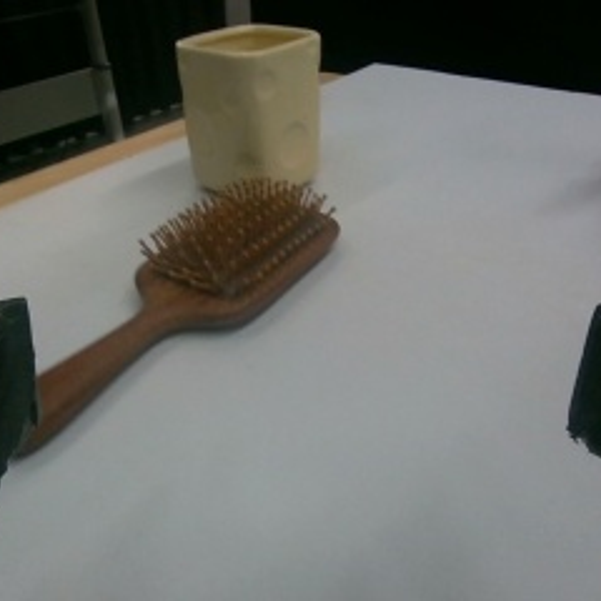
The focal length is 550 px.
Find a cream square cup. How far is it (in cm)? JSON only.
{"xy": [246, 63], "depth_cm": 34.6}
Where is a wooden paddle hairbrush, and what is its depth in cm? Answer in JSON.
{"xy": [231, 251], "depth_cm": 30.5}
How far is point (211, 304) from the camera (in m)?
0.290
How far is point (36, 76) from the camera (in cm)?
177.1
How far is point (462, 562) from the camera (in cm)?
18.9
